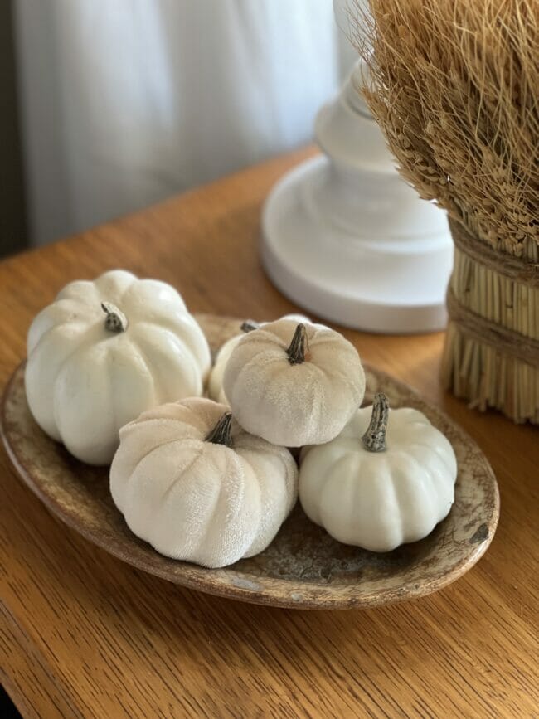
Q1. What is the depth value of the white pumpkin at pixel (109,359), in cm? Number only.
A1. 80.4

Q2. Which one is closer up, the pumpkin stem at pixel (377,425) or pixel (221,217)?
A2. pumpkin stem at pixel (377,425)

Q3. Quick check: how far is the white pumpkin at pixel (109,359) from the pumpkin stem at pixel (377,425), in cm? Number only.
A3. 14.5

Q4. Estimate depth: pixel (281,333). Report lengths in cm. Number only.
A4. 79.2

